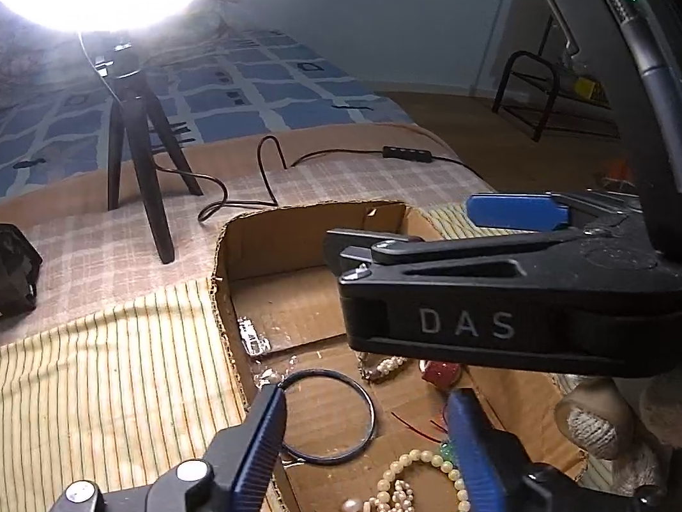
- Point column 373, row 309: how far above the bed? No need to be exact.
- 7 in
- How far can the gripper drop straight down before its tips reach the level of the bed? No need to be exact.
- 5 in
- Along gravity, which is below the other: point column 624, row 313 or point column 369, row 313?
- Point column 369, row 313
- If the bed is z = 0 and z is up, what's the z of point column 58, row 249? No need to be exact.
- 0 in
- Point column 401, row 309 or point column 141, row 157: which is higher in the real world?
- Point column 401, row 309
